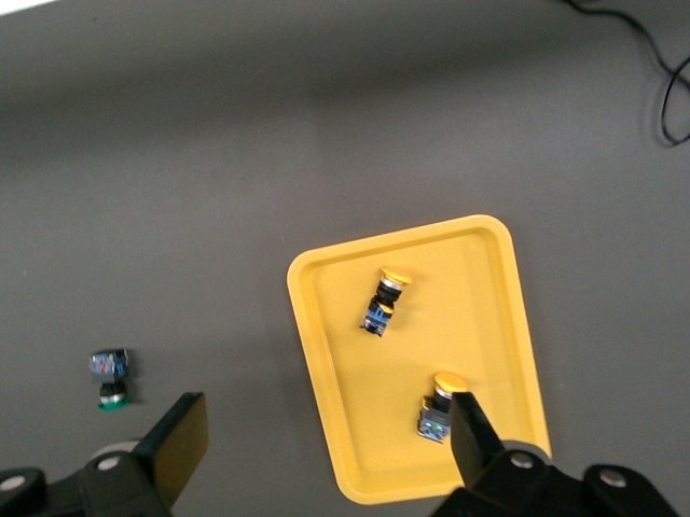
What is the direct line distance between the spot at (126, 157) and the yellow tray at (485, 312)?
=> approx. 49.9 centimetres
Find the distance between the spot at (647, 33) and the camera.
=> approx. 45.0 centimetres
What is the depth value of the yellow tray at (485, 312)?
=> approx. 50.7 centimetres
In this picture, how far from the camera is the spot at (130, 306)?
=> approx. 56.7 centimetres
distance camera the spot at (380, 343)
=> approx. 52.9 centimetres
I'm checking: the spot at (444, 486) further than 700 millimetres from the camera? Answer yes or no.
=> no
